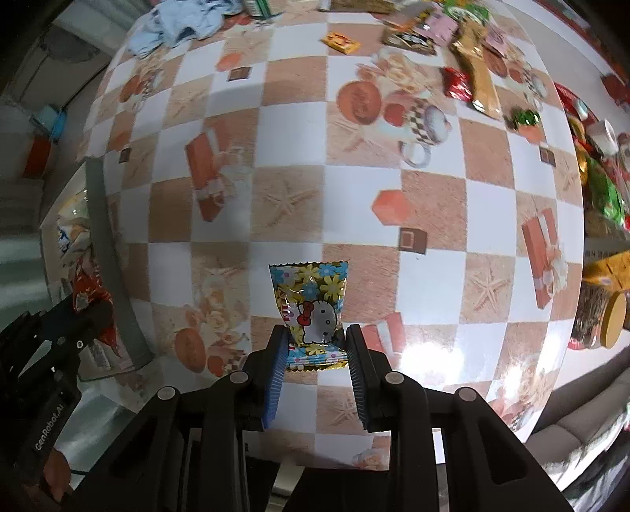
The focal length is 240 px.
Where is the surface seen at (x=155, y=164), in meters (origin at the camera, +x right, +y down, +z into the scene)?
(-0.180, -0.116, 0.207)

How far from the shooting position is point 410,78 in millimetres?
171

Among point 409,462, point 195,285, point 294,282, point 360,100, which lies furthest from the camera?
point 195,285

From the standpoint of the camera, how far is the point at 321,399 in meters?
0.212

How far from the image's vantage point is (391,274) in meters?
0.194

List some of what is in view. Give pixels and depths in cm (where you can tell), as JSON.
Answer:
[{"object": "box", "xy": [99, 221]}, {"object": "flowered Hello Kitty snack packet", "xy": [311, 303], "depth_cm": 11.1}]

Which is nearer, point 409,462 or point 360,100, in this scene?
point 409,462

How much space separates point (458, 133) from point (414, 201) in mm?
87

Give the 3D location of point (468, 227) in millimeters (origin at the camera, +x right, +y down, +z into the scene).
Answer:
(132, -36, 182)

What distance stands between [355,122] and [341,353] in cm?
18.4

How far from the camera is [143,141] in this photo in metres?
0.207

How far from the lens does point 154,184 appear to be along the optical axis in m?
0.209

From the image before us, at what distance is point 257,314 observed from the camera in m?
0.210

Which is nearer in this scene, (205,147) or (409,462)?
(409,462)

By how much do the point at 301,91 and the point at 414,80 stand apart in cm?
11.2

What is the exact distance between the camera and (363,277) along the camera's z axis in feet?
0.645

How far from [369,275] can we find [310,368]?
0.333ft

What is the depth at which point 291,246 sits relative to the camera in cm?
20.0
